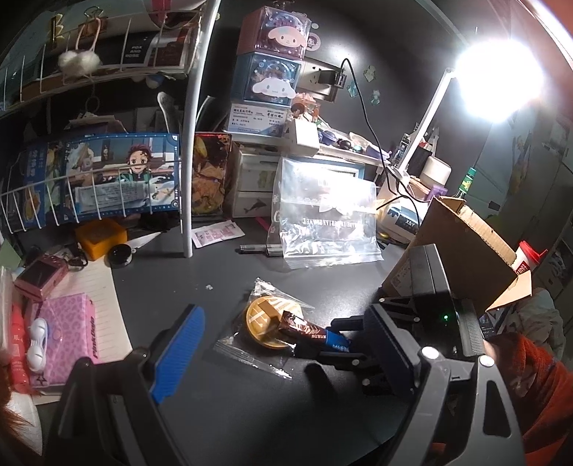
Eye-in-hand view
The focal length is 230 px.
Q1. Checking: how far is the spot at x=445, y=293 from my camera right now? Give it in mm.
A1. Around 126 mm.

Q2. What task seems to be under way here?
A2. It looks like a small round item is being handled with a clear plastic bag, perhaps to pack it.

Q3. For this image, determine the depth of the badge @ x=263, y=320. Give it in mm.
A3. Around 243 mm.

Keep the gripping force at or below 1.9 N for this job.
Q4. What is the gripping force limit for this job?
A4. 1.9 N

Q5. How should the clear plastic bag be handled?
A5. Grip it gently by an edge so the thin plastic doesn't tear or crumple.

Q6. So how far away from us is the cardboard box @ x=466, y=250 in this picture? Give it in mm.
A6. Around 210 mm.

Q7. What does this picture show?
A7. A cluttered dark desk with boxes, clear plastic bags and small items, where black grippers are working near a round item on a clear bag under a bright lamp.

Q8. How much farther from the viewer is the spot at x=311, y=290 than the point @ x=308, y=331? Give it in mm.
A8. Around 91 mm.

